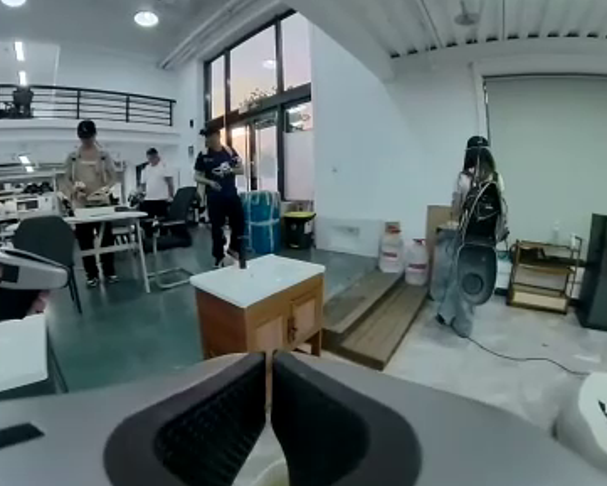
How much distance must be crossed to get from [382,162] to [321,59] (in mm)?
1893

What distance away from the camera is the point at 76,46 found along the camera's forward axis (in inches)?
144.53

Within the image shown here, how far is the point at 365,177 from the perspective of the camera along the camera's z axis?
3382 millimetres

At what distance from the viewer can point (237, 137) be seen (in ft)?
16.896

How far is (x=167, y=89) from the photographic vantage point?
5.817 metres

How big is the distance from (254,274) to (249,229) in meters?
2.369

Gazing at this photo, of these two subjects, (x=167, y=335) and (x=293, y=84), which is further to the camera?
(x=293, y=84)

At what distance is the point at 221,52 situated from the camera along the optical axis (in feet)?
16.845

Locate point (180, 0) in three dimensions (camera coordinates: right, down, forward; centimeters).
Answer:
(-243.7, -510.2, 369.9)

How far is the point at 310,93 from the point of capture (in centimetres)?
389.0

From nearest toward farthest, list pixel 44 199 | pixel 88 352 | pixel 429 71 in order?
pixel 88 352 → pixel 429 71 → pixel 44 199

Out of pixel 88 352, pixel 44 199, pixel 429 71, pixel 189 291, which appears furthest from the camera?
pixel 44 199

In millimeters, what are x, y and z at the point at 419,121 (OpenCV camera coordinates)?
(1448, -1461, 2857)

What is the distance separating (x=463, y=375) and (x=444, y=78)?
308.8cm

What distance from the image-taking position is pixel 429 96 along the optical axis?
8.937 ft

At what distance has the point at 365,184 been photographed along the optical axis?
3396mm

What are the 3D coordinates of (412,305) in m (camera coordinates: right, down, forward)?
(1.038, 0.588, 2.337)

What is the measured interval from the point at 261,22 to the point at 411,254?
17.154ft

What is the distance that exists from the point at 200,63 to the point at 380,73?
5118 millimetres

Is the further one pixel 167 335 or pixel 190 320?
pixel 190 320

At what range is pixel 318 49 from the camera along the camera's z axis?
338.6 cm

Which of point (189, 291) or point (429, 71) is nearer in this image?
point (189, 291)

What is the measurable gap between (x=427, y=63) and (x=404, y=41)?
43.0cm
